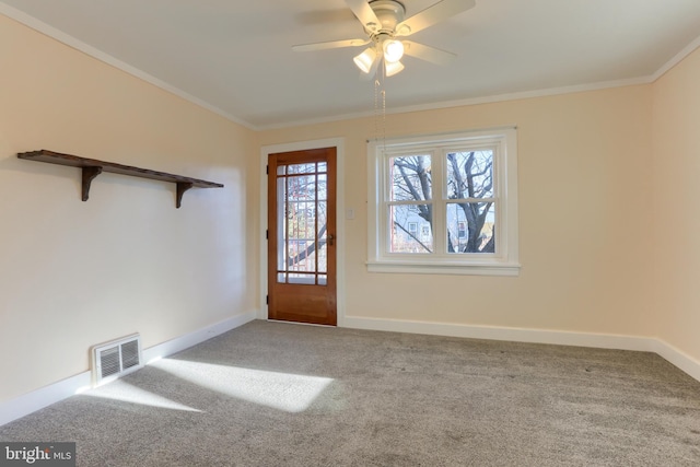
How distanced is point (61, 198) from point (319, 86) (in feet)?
6.89

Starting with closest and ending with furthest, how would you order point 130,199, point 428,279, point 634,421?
point 634,421, point 130,199, point 428,279

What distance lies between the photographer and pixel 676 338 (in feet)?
8.57

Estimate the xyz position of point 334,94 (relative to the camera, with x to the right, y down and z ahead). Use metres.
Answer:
(-0.15, -1.31, 3.17)

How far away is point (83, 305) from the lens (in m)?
2.30

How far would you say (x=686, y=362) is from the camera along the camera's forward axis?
96.7 inches

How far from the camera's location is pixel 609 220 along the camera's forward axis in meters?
2.97

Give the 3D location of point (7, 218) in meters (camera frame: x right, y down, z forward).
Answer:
(-1.96, -0.09, 1.92)

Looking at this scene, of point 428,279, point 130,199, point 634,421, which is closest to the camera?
point 634,421

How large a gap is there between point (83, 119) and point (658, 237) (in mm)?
4541

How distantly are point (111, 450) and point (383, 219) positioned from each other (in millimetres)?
2823

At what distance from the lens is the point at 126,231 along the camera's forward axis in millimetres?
2590

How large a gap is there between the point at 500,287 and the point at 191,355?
114 inches

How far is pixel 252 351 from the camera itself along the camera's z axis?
9.80 feet

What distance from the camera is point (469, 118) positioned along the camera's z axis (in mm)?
3332

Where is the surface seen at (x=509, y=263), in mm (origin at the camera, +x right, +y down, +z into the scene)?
(1523, 283, 3213)

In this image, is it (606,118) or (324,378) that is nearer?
(324,378)

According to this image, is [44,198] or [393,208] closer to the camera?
[44,198]

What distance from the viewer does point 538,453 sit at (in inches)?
62.9

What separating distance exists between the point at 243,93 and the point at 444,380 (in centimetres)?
299

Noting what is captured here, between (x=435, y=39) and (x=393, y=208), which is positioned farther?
(x=393, y=208)

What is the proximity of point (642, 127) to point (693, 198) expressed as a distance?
83 centimetres

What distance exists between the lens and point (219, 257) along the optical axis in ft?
11.8
